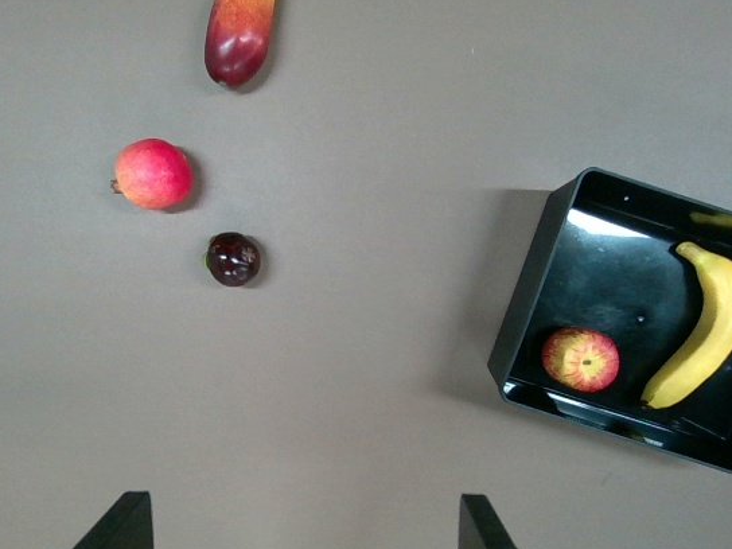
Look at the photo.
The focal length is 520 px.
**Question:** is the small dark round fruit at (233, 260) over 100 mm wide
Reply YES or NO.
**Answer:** NO

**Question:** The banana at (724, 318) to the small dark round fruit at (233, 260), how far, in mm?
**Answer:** about 536 mm

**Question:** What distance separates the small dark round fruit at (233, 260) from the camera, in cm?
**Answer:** about 57 cm

